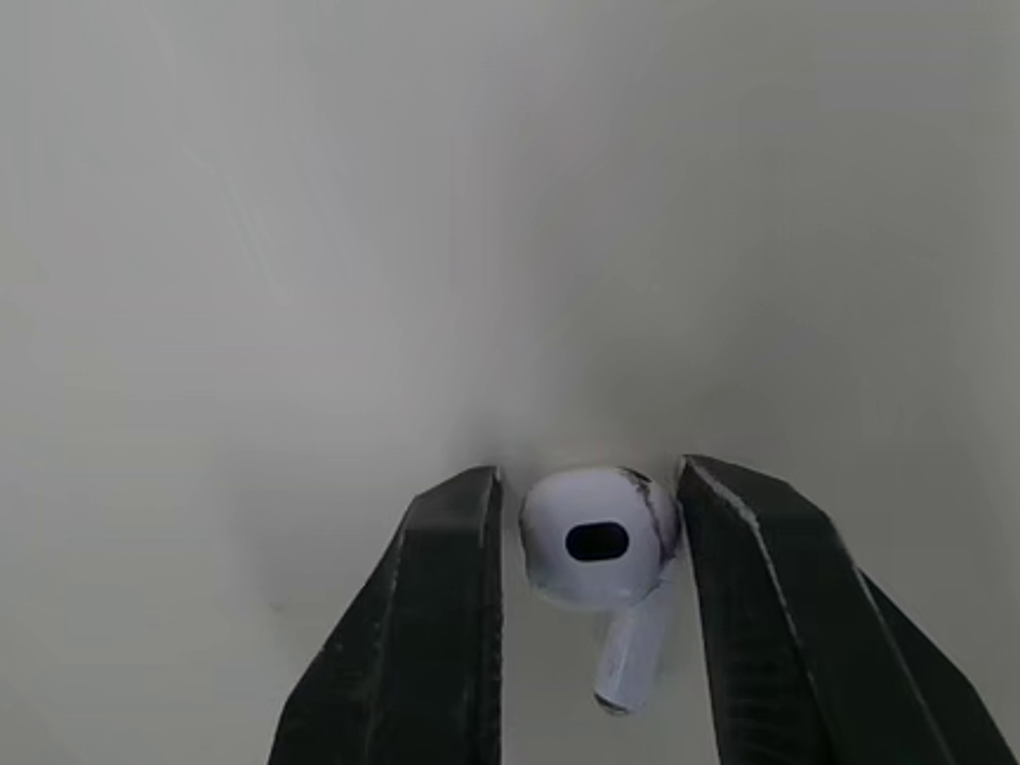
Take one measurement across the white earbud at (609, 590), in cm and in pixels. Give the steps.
Physical size ≈ 1.4 cm
Edges: (540, 590), (670, 590)
Apparent size = 670 − 540 = 130 px
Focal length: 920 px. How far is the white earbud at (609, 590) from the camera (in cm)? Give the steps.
Distance from the camera = focal length × physical size ÷ apparent size = 920 × 1.4 ÷ 130 = 9.9 cm
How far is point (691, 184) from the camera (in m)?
0.091
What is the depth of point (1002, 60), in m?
0.085
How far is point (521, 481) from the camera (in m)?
0.103
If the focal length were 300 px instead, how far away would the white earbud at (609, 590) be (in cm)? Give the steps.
Distance from the camera = focal length × physical size ÷ apparent size = 300 × 1.4 ÷ 130 = 3.2 cm
